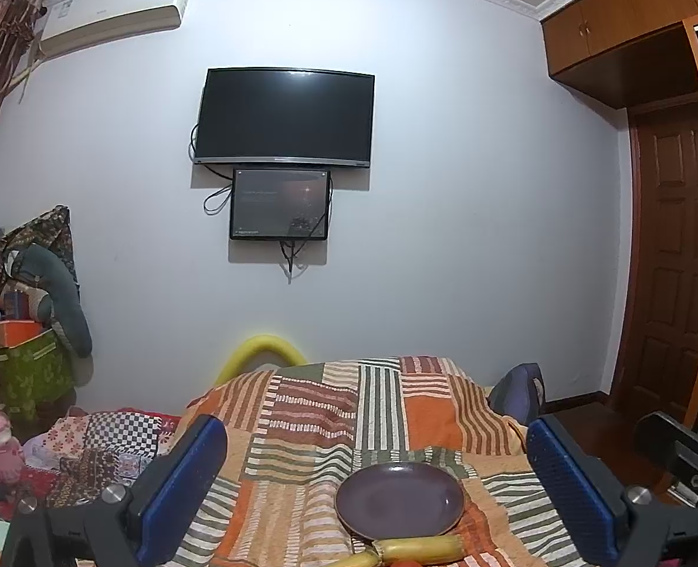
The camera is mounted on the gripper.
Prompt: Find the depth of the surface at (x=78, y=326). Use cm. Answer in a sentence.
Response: The surface at (x=78, y=326) lies at roughly 123.2 centimeters from the camera.

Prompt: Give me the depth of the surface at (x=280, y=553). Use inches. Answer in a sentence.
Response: The surface at (x=280, y=553) has a depth from the camera of 14.3 inches.

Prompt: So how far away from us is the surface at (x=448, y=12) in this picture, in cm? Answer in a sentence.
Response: The distance between the lens and the surface at (x=448, y=12) is 147.7 centimeters.

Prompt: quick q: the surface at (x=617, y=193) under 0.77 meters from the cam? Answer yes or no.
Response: no

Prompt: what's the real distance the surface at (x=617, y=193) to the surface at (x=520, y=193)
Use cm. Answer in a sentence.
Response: The vector from the surface at (x=617, y=193) to the surface at (x=520, y=193) has a length of 86.4 centimeters.

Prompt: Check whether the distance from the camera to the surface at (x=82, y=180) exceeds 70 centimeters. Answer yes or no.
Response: yes

